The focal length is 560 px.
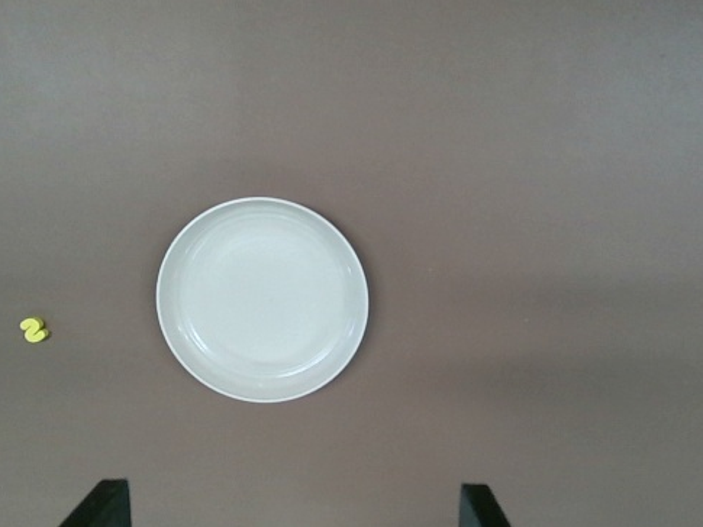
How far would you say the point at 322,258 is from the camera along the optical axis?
20.86 inches

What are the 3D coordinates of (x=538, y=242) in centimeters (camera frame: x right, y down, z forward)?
(17.7, -1.9, 53.8)

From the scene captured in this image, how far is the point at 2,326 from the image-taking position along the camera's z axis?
1.806ft

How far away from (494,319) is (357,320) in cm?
13.6

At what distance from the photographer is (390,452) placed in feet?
1.891

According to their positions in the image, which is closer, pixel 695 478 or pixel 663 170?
pixel 663 170

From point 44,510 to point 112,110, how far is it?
0.434 metres

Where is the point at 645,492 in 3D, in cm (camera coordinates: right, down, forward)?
(31.1, 24.3, 58.4)

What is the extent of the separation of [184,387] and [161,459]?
0.089 m

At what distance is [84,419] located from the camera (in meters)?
0.570

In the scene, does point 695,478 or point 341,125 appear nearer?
point 341,125

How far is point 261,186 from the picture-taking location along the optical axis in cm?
52.7

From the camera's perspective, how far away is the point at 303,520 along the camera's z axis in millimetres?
591

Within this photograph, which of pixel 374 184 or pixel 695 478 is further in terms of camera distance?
pixel 695 478

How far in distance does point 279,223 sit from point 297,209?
0.027 m

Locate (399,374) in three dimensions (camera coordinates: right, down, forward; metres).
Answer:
(0.048, 0.112, 0.561)

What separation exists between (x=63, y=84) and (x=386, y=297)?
0.357 m

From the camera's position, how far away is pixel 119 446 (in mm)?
576

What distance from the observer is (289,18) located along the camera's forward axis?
1.643 ft

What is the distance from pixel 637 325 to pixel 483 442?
19.2 centimetres

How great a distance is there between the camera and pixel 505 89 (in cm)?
51.3
